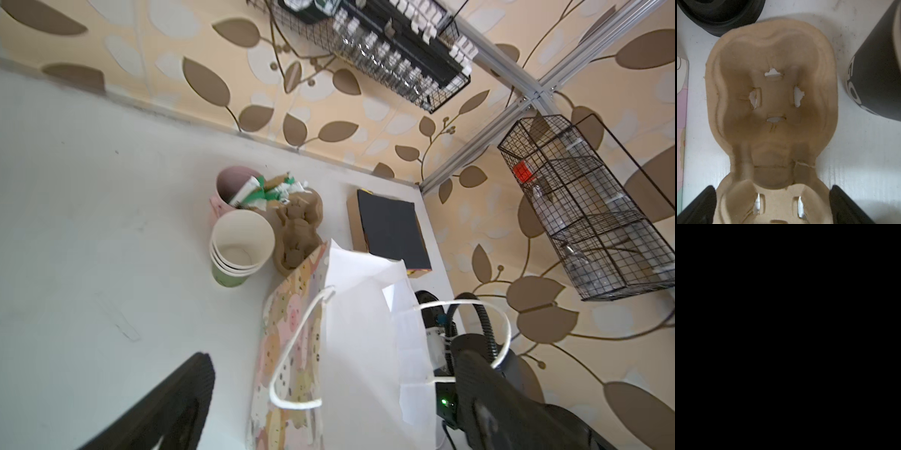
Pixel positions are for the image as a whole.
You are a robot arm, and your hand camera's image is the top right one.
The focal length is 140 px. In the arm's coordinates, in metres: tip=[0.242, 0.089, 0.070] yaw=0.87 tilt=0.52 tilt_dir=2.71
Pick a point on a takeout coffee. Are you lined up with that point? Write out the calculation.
Takeout coffee: pixel (891, 82)
Spot straight below the gripper: (774, 180)
Gap right in the picture ≈ 0.059 m
Gap up in the picture ≈ 0.062 m
Picture right, in the arm's axes = (cos(yaw), sin(yaw)) = (cos(0.87), sin(0.87)) = (0.645, 0.764)
Picture up, in the arm's axes = (-sin(yaw), cos(yaw)) = (-0.764, 0.645)
Move = gap right × picture right + gap up × picture up = 0.059 × (0.645, 0.764) + 0.062 × (-0.764, 0.645) = (-0.009, 0.085) m
New position = tip + move = (0.242, 0.089) + (-0.009, 0.085) = (0.233, 0.174) m
Distance to move = √((-0.009)² + 0.085²) = 0.085 m
Lined up (within 0.02 m)? 0.085 ≥ 0.02, so no
